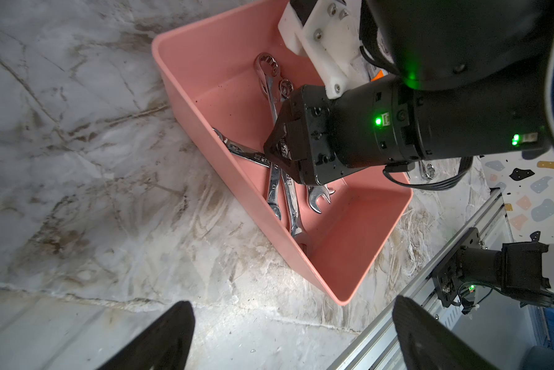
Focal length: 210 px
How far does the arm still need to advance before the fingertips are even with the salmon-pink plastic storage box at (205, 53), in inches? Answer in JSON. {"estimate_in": 5.2}
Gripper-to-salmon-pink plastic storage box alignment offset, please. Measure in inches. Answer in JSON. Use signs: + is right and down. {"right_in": -2.8, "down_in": -4.1}
